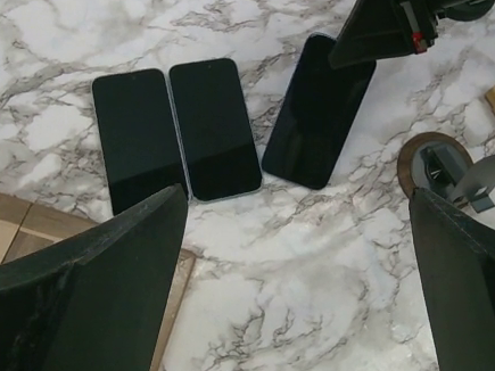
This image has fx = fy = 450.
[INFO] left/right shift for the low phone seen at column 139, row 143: left 0.162 metres
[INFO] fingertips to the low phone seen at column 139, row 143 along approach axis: 0.190 metres
